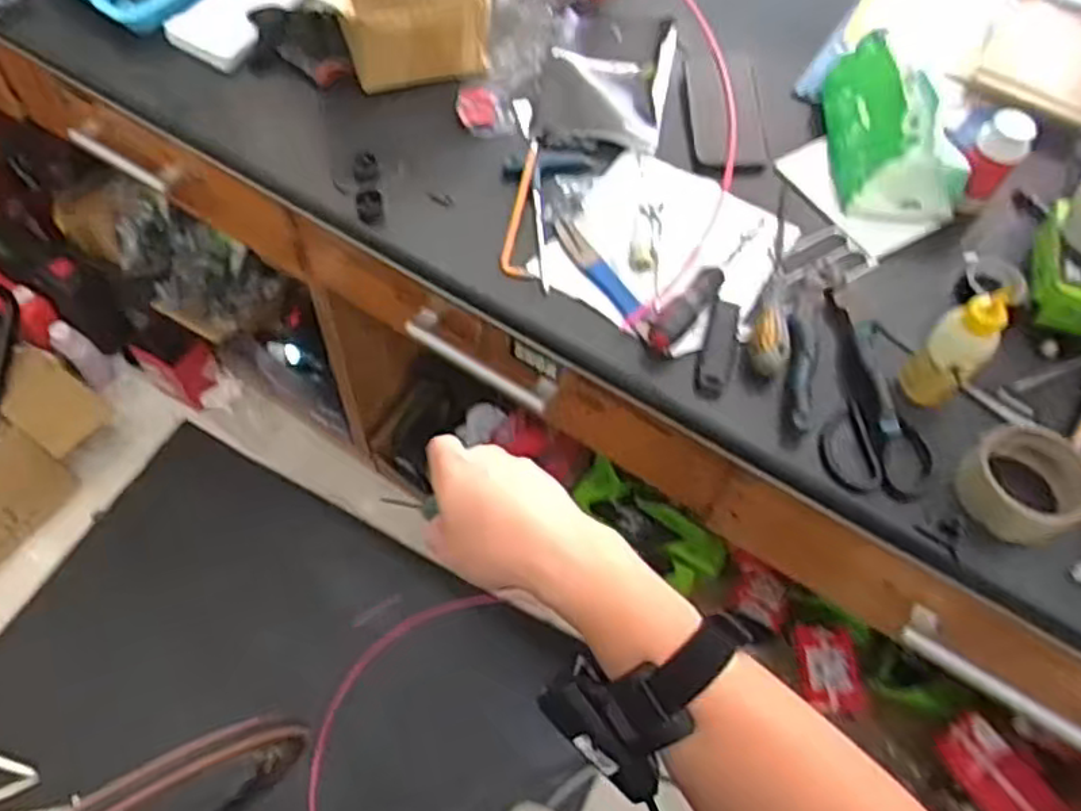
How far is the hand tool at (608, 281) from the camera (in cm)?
78.9
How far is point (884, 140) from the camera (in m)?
0.782
